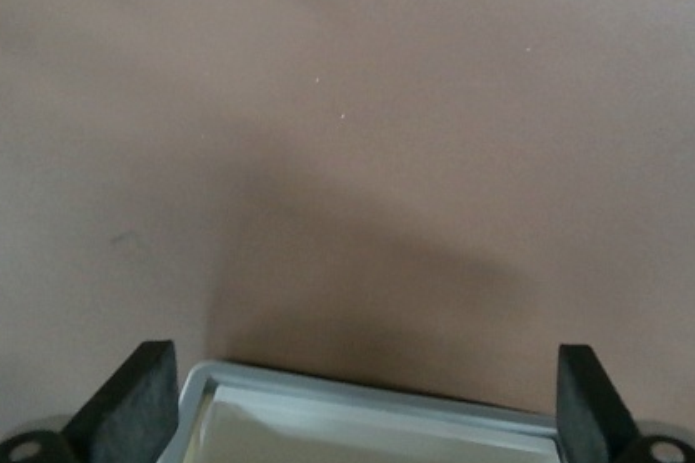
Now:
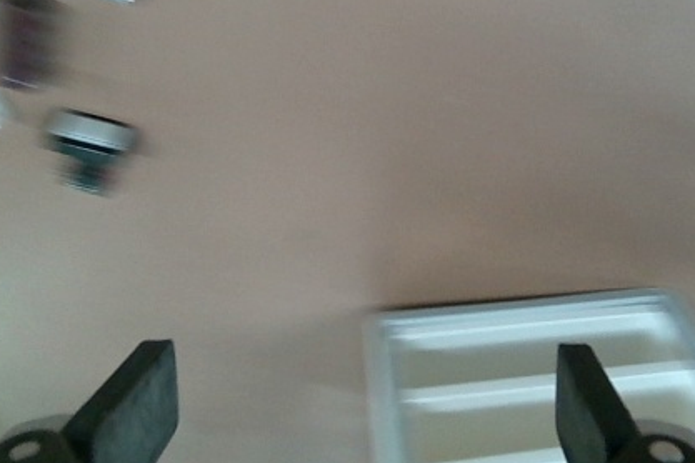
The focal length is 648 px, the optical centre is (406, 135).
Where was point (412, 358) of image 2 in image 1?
[233, 429]
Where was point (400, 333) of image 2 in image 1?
[230, 395]
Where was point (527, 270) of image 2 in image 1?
[407, 355]
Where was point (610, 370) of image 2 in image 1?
out of view
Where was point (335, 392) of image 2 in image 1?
hidden
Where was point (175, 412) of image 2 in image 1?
on the gripper
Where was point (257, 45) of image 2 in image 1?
out of view
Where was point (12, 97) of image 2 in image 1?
out of view
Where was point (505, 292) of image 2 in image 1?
[375, 375]
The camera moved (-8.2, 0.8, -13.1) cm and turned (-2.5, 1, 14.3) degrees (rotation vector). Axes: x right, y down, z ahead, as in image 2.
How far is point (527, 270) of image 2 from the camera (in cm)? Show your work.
Match in image 1: (407, 355)
Lens distortion: small
With the camera's turn undone = (407, 355) rotated by (2.5, -1, -14.3) degrees = (446, 319)
Parallax in x = 446 - 527 = -81 px
Pixels from centre = 446 - 406 = 40 px
Depth = (focal length · move right - pixels from centre · move ahead) / parallax = (648 · (-8.2) - 40 · (-13.1)) / (-81) = (-5313.6 - (-524)) / (-81) = -4789.6 / (-81) = 59.1 cm
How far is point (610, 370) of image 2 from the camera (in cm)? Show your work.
Match in image 1: out of view, so can't triangulate
Depth by eye ≈ 54.3 cm
